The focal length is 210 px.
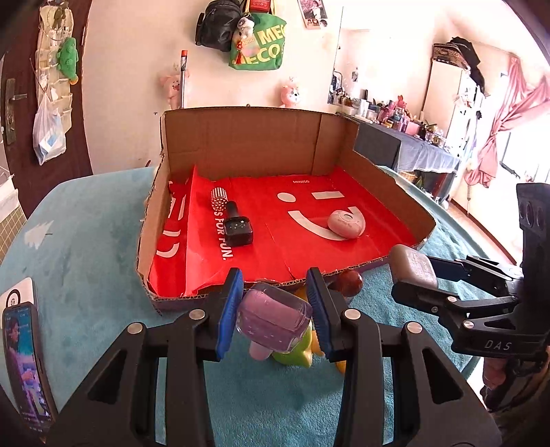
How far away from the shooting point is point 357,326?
0.07 m

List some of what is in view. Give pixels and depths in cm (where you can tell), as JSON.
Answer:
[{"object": "purple glass nail polish bottle", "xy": [273, 318]}, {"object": "red paper floor", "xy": [376, 207], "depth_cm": 34.6}]

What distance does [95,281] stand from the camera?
175mm

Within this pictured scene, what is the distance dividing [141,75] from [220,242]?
1286mm

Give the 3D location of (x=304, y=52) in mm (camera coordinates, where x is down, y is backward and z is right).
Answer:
(-1141, -1113, 217)

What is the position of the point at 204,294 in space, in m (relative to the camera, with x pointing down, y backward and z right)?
(0.067, -0.174, -0.061)

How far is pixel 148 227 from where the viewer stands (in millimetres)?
183

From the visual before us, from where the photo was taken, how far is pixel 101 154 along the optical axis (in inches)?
40.68

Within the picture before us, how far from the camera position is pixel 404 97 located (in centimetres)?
158.4

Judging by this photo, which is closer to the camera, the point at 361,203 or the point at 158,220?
the point at 158,220

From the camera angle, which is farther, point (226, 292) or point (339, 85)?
point (339, 85)

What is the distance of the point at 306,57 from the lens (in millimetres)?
1140

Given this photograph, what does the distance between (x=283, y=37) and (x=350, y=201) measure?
3.757 ft

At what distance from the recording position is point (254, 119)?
33.2 centimetres

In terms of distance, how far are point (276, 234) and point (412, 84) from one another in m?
2.37

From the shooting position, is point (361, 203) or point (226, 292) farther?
point (361, 203)

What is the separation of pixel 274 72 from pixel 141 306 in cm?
144.6

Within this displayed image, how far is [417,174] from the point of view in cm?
181.8
